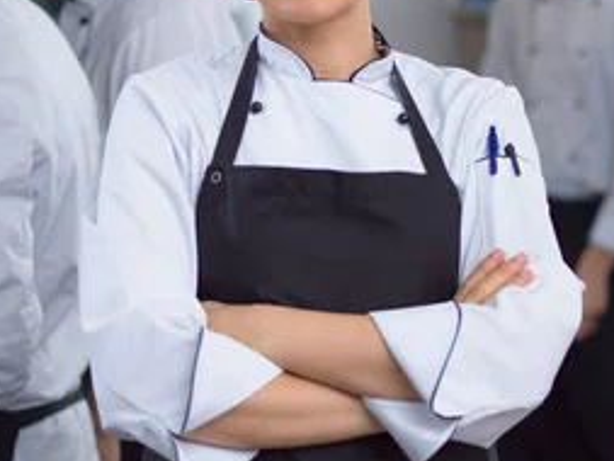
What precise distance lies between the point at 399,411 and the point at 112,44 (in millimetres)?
1514

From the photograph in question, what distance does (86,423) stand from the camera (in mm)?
2776

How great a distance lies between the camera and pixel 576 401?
442 cm

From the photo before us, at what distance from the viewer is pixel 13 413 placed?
8.51ft

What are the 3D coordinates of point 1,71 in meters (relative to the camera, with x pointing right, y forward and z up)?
(-0.38, 2.44, 0.20)

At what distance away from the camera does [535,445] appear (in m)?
4.40

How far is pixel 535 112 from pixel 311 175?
2.71m

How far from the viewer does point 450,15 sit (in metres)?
6.90

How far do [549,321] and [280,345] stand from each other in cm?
26

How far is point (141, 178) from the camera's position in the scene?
1.89 m

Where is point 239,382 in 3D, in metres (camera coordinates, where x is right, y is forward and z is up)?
(-0.06, 1.80, -0.14)

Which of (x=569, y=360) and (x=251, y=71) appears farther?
(x=569, y=360)

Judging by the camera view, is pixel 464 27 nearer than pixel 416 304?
No

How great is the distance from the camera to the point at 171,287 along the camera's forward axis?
6.05 ft

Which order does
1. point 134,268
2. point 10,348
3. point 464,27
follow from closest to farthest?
1. point 134,268
2. point 10,348
3. point 464,27

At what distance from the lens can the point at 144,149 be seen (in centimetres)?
190

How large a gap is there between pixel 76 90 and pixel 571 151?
84.0 inches

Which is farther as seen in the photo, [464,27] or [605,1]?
[464,27]

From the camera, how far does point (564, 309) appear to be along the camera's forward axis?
1887mm

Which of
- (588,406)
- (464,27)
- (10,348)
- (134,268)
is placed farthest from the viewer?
(464,27)

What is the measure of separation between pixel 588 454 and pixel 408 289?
261cm

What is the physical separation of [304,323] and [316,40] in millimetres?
295

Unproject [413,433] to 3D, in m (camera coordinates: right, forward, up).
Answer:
(0.10, 1.84, -0.19)
